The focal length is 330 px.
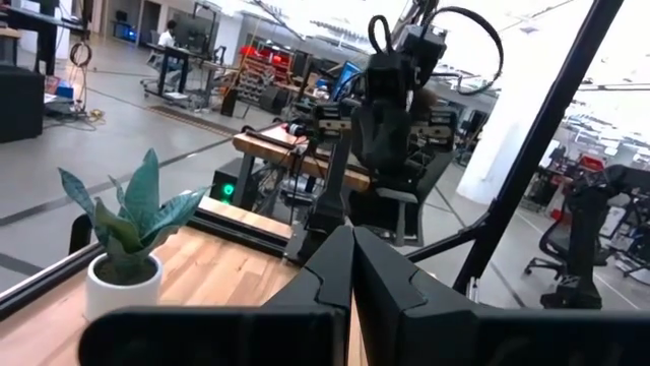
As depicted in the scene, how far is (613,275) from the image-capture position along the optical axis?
13.518 ft

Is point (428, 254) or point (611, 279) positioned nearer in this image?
point (428, 254)

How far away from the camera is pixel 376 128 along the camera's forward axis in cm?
42.3

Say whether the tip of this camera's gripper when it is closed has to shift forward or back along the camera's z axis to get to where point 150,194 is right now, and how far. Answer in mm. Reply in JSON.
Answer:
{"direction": "forward", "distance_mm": 406}

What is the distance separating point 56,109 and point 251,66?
8.735ft

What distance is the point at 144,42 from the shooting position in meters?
5.48

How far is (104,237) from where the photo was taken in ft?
1.44

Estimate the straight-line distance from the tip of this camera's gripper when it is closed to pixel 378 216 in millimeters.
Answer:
1860

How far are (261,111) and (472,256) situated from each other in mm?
5192

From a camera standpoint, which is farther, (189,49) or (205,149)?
(189,49)

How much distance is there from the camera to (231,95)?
5.30 meters

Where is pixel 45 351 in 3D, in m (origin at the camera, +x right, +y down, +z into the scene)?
(-0.361, 0.211, 0.417)

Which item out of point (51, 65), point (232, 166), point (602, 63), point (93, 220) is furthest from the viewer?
point (602, 63)

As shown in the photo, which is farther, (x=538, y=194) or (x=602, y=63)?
(x=538, y=194)

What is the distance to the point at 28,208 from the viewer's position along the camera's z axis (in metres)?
2.03

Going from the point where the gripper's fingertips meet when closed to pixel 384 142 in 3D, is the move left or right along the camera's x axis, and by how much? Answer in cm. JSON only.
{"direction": "right", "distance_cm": 6.4}

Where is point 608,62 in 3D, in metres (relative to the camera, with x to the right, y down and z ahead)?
(3.733, -1.640, 4.315)

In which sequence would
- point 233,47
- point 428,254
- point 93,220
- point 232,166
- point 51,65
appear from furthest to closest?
1. point 233,47
2. point 51,65
3. point 232,166
4. point 428,254
5. point 93,220

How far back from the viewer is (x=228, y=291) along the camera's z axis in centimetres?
62.4

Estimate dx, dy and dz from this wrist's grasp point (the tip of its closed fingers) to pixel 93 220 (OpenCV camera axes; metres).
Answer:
(-0.329, 0.027, 0.336)

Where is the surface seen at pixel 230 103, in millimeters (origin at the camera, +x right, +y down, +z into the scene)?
(-1575, -1345, 5317)

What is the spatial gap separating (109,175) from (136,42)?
12.489 feet

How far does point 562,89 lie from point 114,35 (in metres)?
6.65

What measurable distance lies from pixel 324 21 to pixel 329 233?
471.7 centimetres

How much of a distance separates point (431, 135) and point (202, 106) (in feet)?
18.63

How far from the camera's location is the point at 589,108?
15.101 feet

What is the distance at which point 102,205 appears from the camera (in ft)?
1.28
